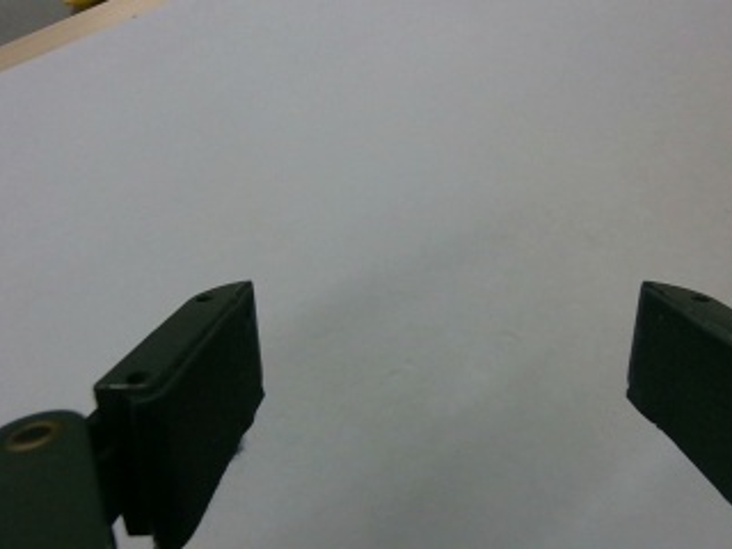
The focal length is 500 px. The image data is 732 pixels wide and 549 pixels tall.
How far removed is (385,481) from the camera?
15.5 cm

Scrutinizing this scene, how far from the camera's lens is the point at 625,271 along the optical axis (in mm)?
177

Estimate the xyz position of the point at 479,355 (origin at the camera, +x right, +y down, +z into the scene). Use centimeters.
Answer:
(4.0, 2.8, 17.1)

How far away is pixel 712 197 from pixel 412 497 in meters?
0.16

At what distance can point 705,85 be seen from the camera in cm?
22.0

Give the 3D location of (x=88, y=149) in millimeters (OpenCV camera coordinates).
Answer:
(-151, -68, 283)

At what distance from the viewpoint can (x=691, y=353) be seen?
0.08 meters

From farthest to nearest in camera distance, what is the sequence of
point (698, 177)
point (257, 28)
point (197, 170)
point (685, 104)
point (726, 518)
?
point (257, 28) > point (197, 170) > point (685, 104) > point (698, 177) > point (726, 518)

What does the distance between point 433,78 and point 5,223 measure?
0.749 ft

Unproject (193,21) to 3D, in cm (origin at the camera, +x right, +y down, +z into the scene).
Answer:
(-11.6, -17.1, 34.5)

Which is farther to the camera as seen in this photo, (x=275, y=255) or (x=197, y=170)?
(x=197, y=170)

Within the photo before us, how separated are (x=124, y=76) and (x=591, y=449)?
0.33 meters

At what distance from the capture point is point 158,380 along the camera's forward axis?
0.228ft

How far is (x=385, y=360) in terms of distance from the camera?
7.00 inches

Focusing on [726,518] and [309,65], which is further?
[309,65]

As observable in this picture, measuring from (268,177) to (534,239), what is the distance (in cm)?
12.8

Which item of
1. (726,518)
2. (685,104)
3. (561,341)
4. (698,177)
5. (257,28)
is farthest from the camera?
(257,28)

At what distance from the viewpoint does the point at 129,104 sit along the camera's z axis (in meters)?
0.30

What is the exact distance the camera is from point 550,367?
163 mm

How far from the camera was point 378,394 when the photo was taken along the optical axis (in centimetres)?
17.1

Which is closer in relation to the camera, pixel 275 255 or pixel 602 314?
pixel 602 314

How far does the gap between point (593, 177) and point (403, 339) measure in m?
0.11

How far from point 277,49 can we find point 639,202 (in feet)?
0.74
